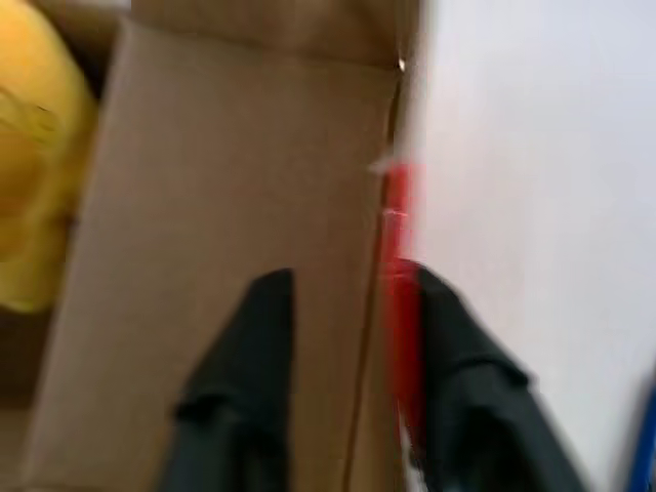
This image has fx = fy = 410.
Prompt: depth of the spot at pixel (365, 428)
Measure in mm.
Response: 90 mm

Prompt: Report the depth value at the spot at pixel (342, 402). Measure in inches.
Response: 3.7 in

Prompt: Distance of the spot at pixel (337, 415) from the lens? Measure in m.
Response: 0.094 m

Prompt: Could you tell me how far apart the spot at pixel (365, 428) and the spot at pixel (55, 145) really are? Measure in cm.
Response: 14.1 cm

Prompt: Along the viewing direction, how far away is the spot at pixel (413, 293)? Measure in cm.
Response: 7.7 cm

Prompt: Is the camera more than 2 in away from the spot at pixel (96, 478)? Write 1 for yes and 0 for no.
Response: 1

